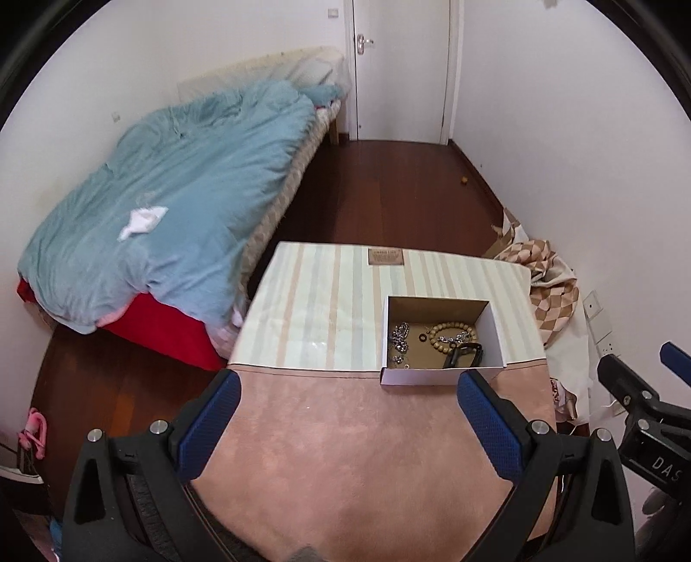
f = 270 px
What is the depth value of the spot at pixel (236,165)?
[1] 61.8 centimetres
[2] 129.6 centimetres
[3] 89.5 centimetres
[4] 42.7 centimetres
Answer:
1
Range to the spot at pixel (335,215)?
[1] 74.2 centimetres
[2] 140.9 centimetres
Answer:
2
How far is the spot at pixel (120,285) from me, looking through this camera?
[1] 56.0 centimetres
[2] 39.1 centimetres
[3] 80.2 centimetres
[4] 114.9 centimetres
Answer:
2
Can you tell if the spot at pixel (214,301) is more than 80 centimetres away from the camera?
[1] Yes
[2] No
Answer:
2
